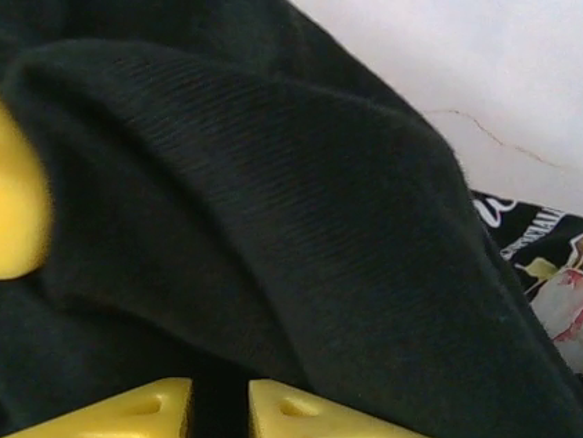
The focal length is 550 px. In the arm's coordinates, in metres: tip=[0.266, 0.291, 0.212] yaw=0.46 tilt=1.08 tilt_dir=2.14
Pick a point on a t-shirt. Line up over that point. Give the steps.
T-shirt: pixel (300, 224)
Spot straight below the gripper: (222, 404)
Error right in the image ~ 0.018 m
Error up in the image ~ 0.009 m
Image right, in the arm's axes = (cos(yaw), sin(yaw)) = (cos(0.46), sin(0.46)) = (0.896, 0.444)
Image up, in the arm's axes = (-sin(yaw), cos(yaw)) = (-0.444, 0.896)
Move = error right * image right + error up * image up = 0.018 * (0.896, 0.444) + 0.009 * (-0.444, 0.896) = (0.012, 0.016) m
Target = tip + move = (0.266, 0.291) + (0.012, 0.016) = (0.278, 0.307) m
Length of the move = sqrt(0.012**2 + 0.016**2) = 0.02000 m
Lined up before moving (within 0.02 m)? 0.02000 >= 0.02, so no
